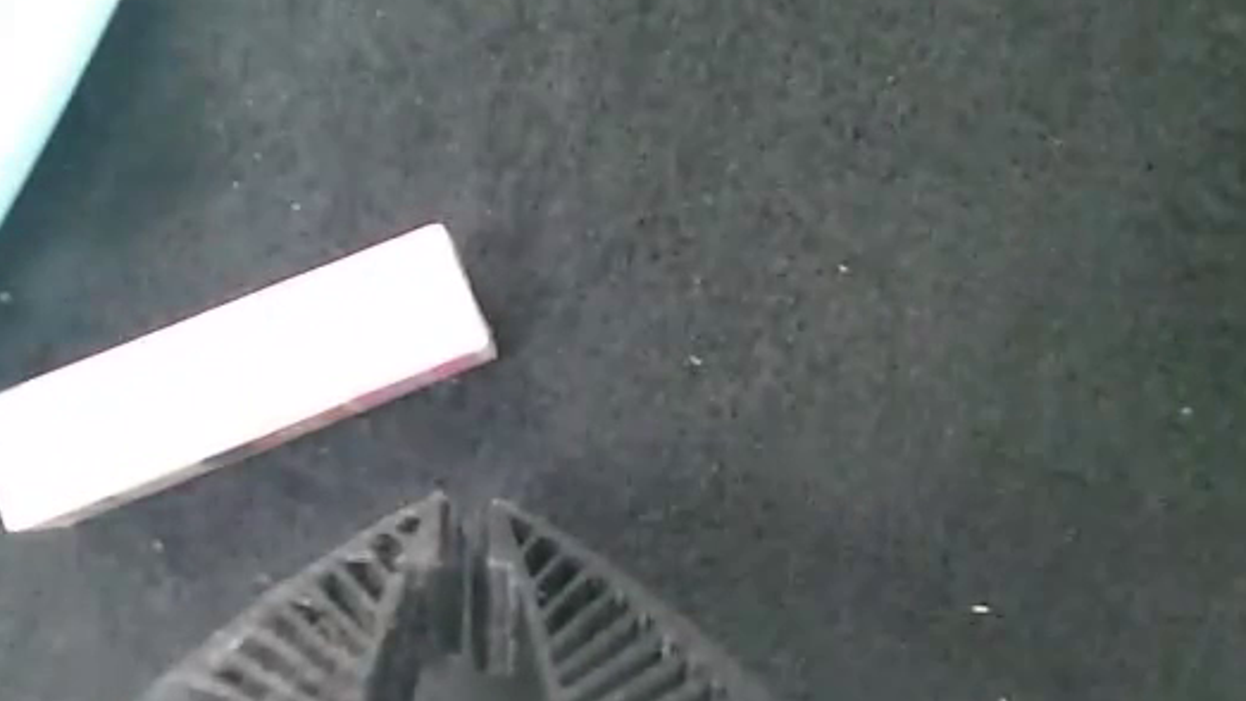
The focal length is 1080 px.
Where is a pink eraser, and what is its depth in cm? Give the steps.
Location: (227, 413)
Opposite edges: (203, 314), (256, 452)
Size in the image = sqrt((256 - 203)^2 + (452 - 314)^2) = 148 px
True size ≈ 2.2 cm
Depth = focal length * true size / size in the image = 1080 * 2.2 / 148 = 16.1 cm
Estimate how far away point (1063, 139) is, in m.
0.169
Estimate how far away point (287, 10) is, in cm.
17.7
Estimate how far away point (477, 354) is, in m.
0.159
